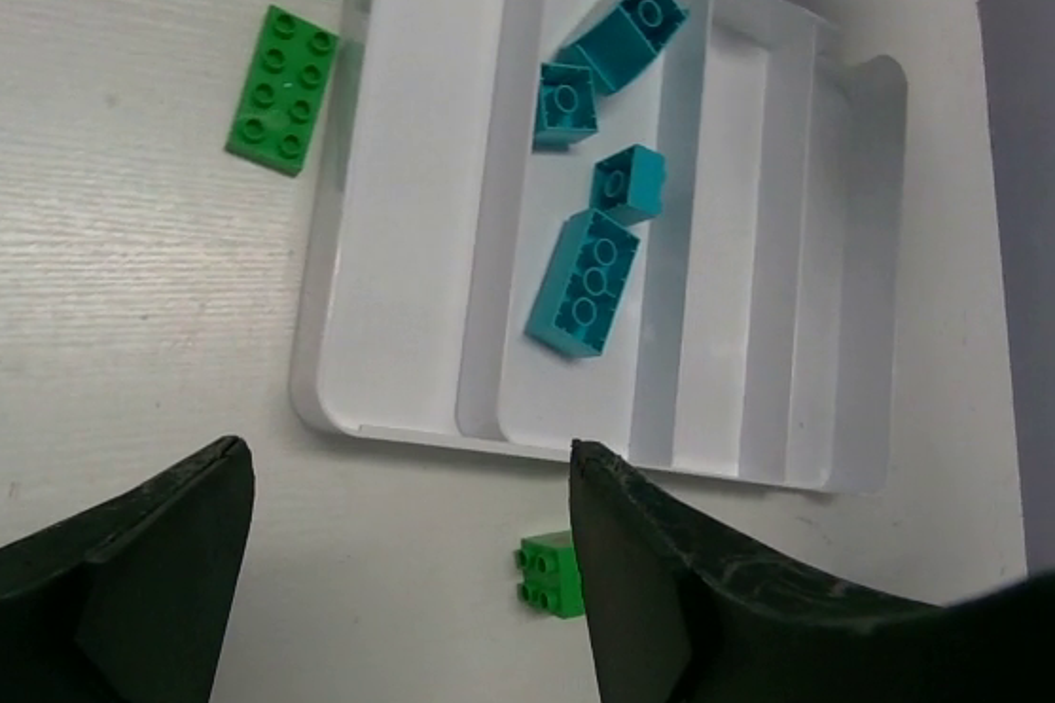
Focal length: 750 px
Operator: Does the green lego @ <294, 52> fit in 2 cm of space side to side?
Robot: no
